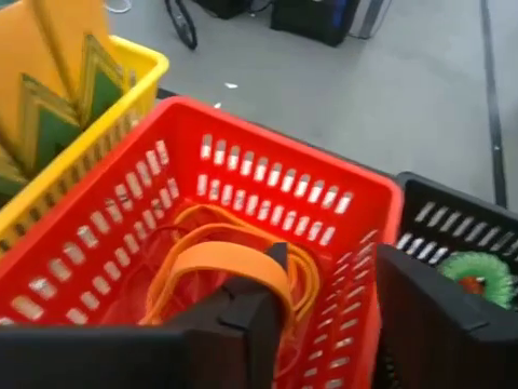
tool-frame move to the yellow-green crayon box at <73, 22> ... Left by 9.6cm, up by 7.1cm, forward by 4.6cm
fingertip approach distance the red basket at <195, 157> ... 7.1cm
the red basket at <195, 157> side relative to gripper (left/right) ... Left
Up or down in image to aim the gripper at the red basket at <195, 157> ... Up
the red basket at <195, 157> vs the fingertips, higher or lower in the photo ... Higher
